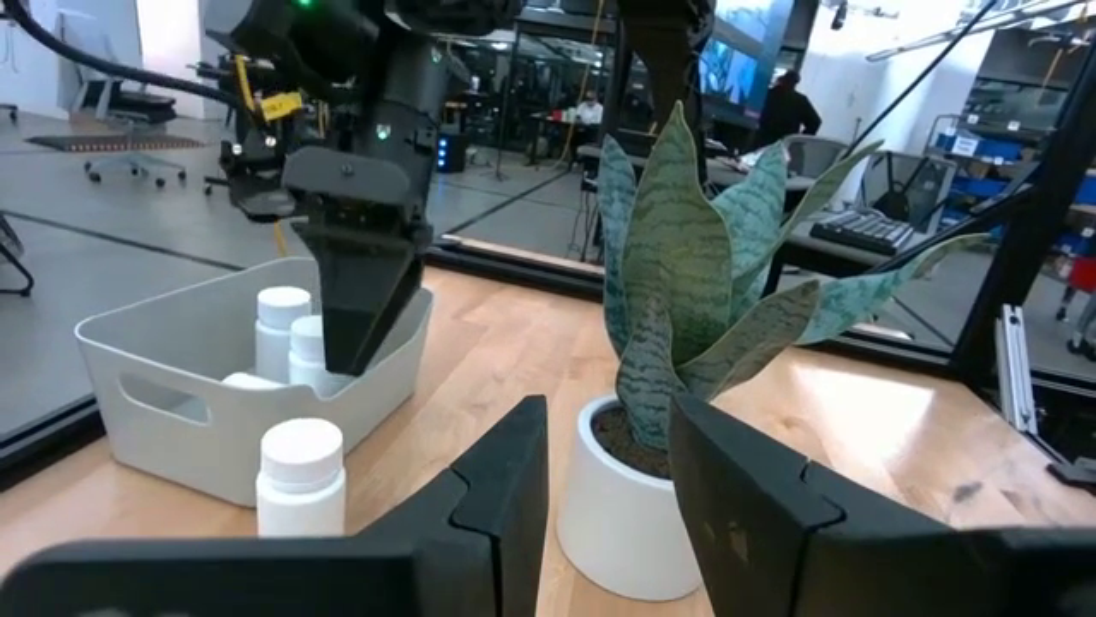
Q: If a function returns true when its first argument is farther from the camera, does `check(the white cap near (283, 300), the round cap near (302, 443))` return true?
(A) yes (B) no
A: (A)
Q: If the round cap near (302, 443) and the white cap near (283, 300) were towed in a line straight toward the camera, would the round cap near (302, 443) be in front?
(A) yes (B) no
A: (A)
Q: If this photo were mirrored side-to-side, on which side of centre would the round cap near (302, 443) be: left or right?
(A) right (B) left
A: (A)
